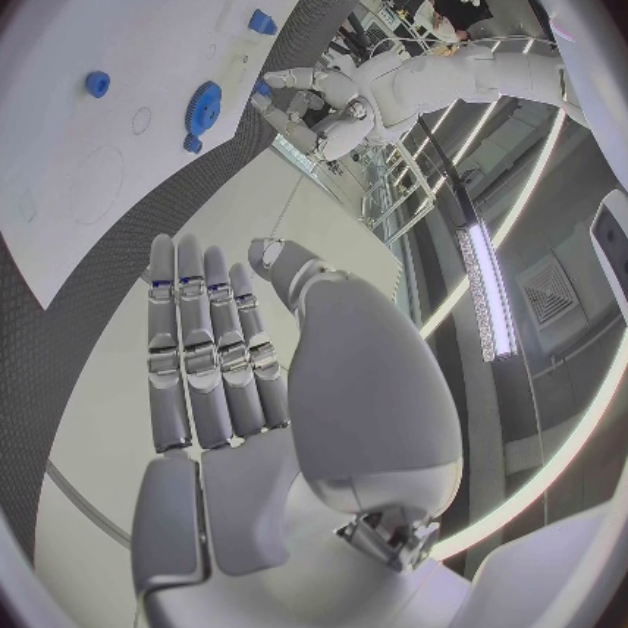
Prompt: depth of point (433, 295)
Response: 2038 mm

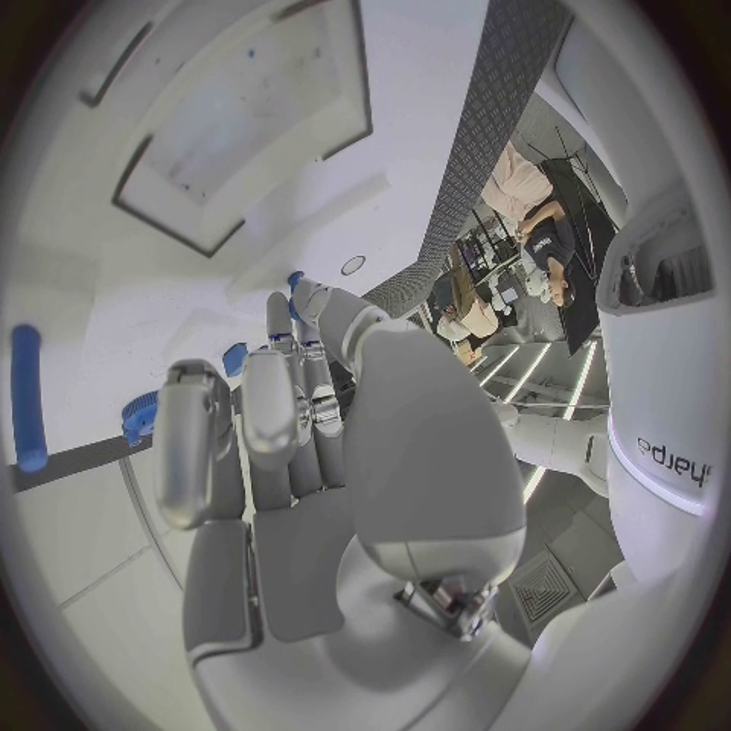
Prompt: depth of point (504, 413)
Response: 359 mm

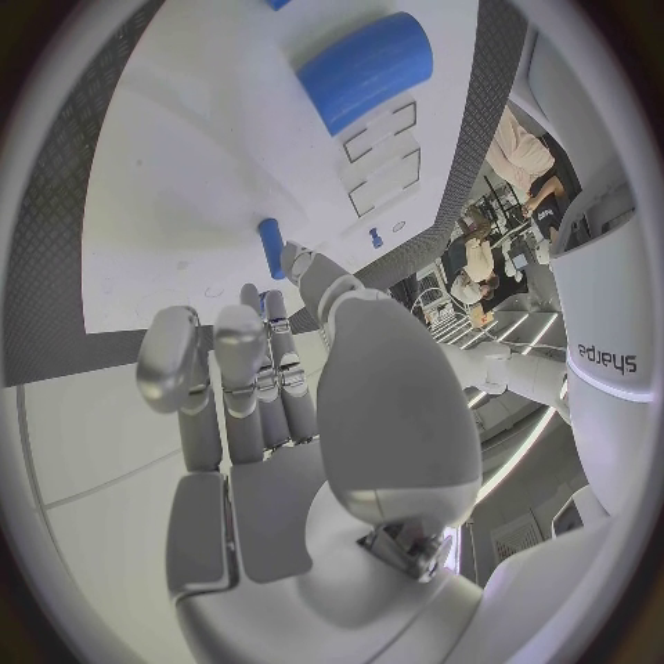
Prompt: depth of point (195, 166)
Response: 75 mm

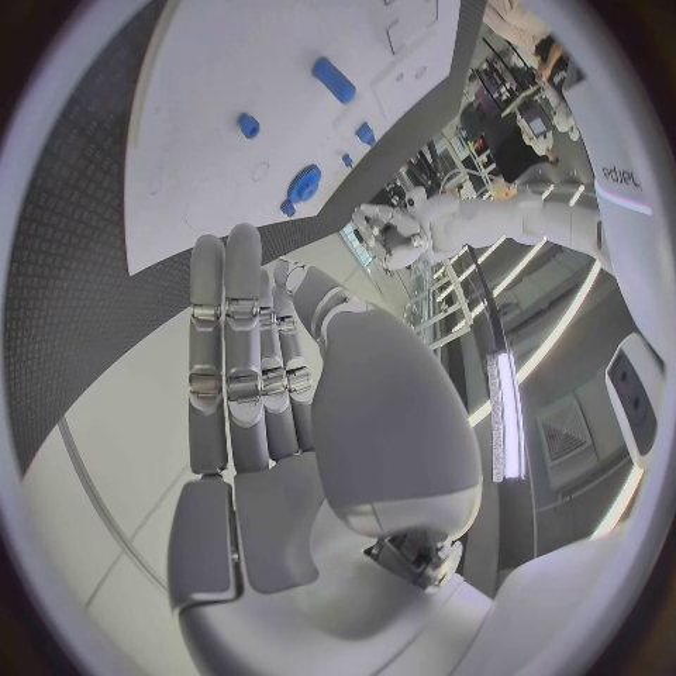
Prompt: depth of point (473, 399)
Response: 1812 mm

